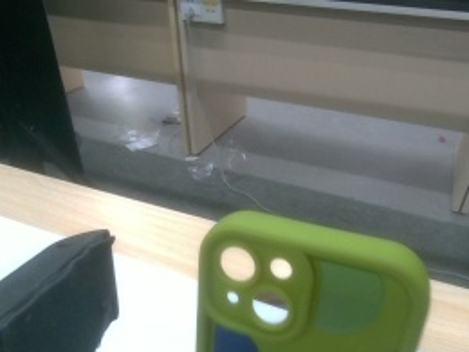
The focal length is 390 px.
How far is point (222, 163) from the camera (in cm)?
179.7
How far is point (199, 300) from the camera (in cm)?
14.1
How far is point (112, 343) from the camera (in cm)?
27.0
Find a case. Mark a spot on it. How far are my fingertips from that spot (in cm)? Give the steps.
Where the fingertips would meet: at (296, 239), depth ≈ 11.2 cm
Case: at (307, 333), depth ≈ 13.3 cm
Ahead = object depth − fingertip depth = 13.3 − 11.2 = 2.1 cm
Right of the fingertips ≈ 0.6 cm
Down from the fingertips ≈ 3.3 cm
Total distance = √(ahead² + right² + down²) = √(2.1² + 0.6² + 3.3²) = 4.0 cm
